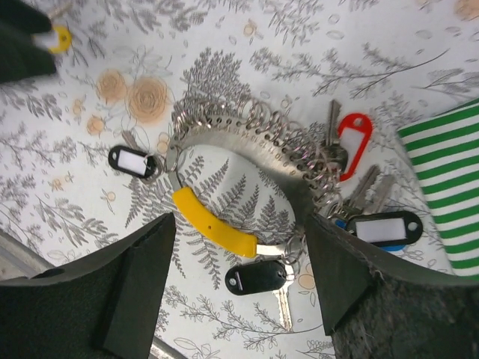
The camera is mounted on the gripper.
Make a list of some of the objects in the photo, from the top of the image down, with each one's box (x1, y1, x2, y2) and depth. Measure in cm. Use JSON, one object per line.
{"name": "silver key", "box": [324, 99, 348, 172], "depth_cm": 20.0}
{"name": "green striped cloth", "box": [398, 101, 479, 279], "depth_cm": 17.5}
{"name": "red key tag", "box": [338, 113, 373, 182], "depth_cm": 19.9}
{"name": "black key tag", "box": [108, 145, 157, 179], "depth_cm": 25.4}
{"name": "silver key", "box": [345, 165, 380, 215], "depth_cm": 20.0}
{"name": "silver key", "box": [363, 175, 395, 215], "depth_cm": 19.5}
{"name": "black key tag", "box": [345, 211, 423, 247], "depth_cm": 18.9}
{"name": "black key tag", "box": [225, 260, 287, 295], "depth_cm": 21.6}
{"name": "silver key", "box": [273, 265, 296, 331], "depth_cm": 21.7}

